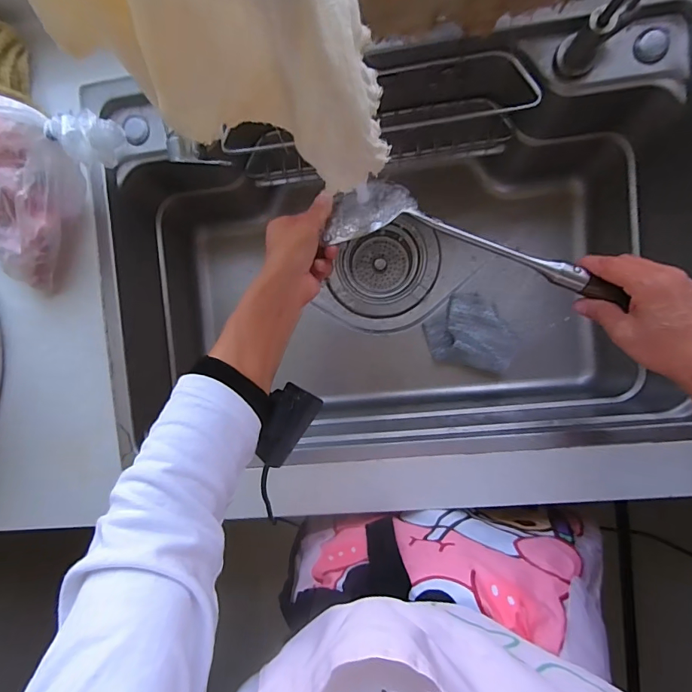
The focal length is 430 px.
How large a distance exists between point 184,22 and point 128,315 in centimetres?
38.3

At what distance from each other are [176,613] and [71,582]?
0.073 metres

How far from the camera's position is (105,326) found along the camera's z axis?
502 millimetres

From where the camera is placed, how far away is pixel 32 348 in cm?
50.3

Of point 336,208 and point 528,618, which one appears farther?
point 336,208

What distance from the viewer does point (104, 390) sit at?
1.647 ft

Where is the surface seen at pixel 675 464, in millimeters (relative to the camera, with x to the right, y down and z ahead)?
(338, 126, 452)

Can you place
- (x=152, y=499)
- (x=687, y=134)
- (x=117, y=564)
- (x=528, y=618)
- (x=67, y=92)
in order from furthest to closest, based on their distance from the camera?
(x=67, y=92) → (x=687, y=134) → (x=528, y=618) → (x=152, y=499) → (x=117, y=564)

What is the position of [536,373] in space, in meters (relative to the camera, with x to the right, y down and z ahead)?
(0.297, 0.048, 0.690)

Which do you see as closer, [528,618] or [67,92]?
[528,618]

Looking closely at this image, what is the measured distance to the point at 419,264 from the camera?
711 mm

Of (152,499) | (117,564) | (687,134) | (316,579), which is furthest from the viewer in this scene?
(687,134)

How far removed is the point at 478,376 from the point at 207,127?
1.816ft

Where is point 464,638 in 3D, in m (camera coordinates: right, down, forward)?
(0.069, 0.171, 0.237)

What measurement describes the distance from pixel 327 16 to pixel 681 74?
47.7 centimetres

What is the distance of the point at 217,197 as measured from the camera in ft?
2.337

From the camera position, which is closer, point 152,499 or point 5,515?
point 152,499

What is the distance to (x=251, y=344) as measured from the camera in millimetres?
342

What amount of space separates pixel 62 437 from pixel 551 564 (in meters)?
0.579

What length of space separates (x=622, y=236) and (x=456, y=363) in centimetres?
26.9

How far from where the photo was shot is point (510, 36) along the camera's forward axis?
1.626ft

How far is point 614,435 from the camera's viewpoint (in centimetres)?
47.1

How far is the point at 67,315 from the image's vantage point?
1.666 feet
